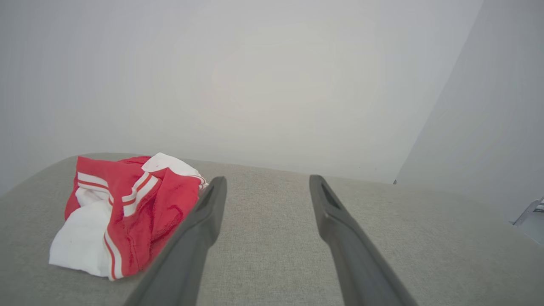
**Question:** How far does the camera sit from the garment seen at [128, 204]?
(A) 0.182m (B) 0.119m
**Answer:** (A) 0.182m

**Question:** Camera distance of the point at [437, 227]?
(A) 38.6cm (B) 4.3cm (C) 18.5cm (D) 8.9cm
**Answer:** (A) 38.6cm

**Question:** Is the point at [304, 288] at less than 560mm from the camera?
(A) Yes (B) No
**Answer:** (A) Yes

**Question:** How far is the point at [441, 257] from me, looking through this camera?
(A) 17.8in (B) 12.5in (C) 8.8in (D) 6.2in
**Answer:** (B) 12.5in

